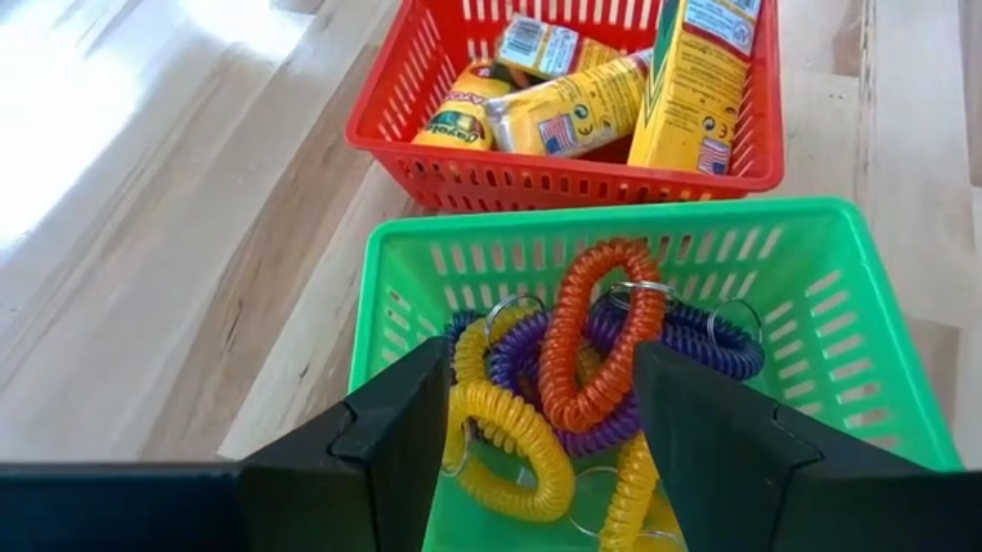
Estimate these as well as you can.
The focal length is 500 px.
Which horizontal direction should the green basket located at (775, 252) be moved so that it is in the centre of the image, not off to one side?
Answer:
left
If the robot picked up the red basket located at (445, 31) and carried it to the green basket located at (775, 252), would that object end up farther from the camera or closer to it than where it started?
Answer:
closer
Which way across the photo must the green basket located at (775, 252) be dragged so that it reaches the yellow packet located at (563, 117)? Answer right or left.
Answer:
left
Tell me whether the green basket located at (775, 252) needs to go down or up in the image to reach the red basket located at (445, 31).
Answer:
up
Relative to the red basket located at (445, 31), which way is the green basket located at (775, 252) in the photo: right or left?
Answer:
right
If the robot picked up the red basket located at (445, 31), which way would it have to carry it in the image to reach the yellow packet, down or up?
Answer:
down
